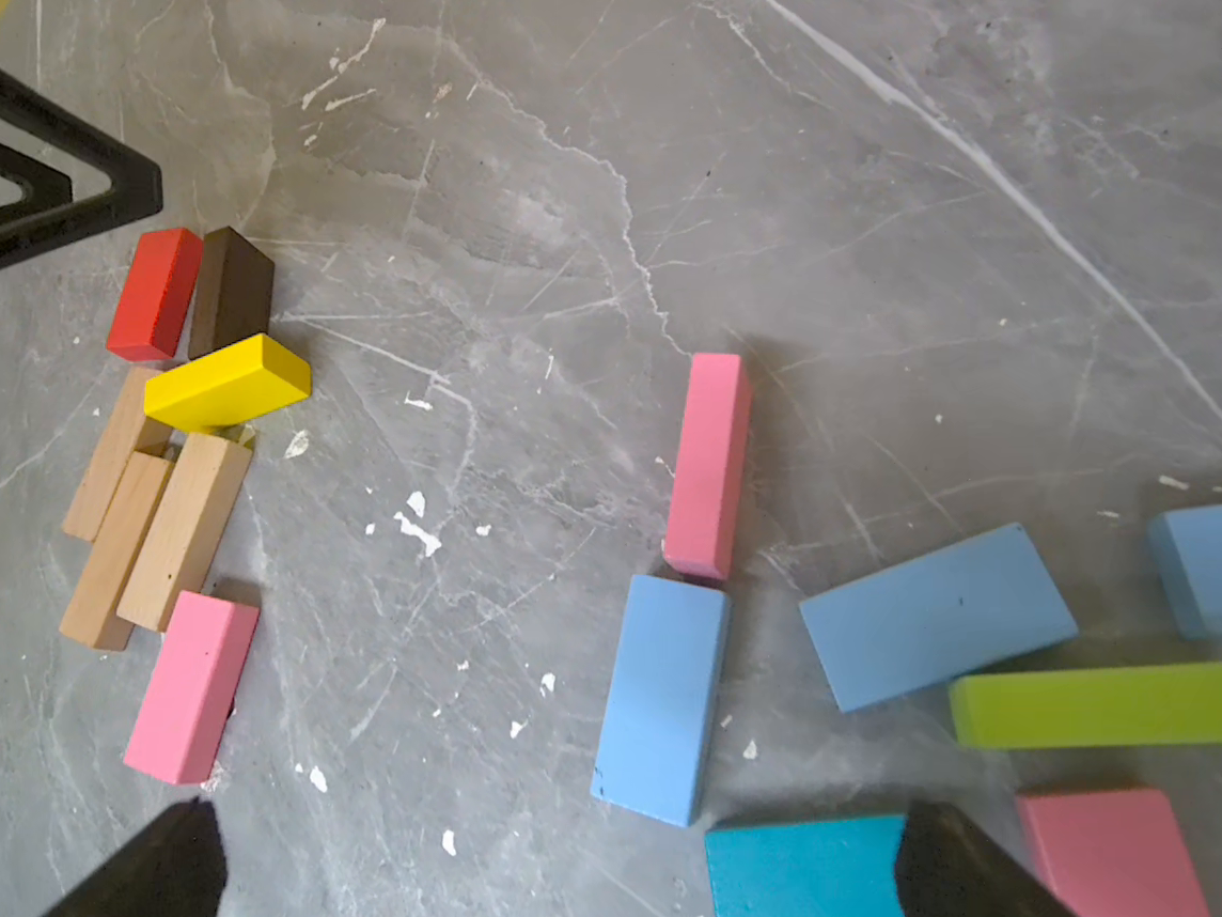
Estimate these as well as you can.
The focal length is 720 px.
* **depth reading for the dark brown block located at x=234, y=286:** 12.5 inches
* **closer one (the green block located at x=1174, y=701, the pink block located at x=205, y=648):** the green block
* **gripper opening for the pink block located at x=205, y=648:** 1.2 inches
